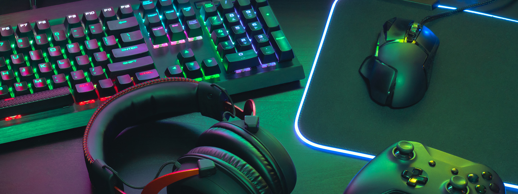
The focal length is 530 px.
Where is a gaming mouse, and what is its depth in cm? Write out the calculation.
Location: (401, 63)
Edges: (386, 105), (415, 23)
Apparent size = √((415 - 386)² + (105 - 23)²) = 87 px
Physical size ≈ 9.9 cm
Distance = focal length · physical size / apparent size = 530 · 9.9 / 87 = 60.3 cm
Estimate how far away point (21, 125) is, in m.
0.546
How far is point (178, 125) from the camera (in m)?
0.583
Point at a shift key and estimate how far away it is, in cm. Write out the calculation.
Location: (130, 67)
Edges: (107, 72), (153, 62)
Apparent size = √((153 - 107)² + (72 - 62)²) = 47 px
Physical size ≈ 5.1 cm
Distance = focal length · physical size / apparent size = 530 · 5.1 / 47 = 57.5 cm
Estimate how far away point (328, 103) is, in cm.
60.6
